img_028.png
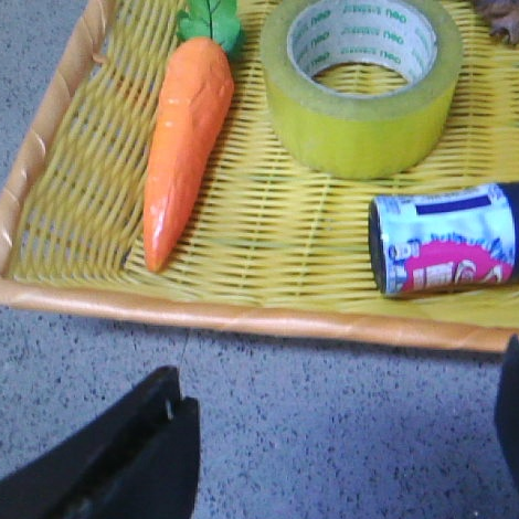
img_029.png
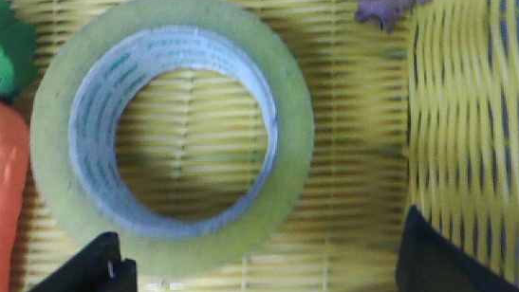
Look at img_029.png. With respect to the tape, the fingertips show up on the right side of the frame.
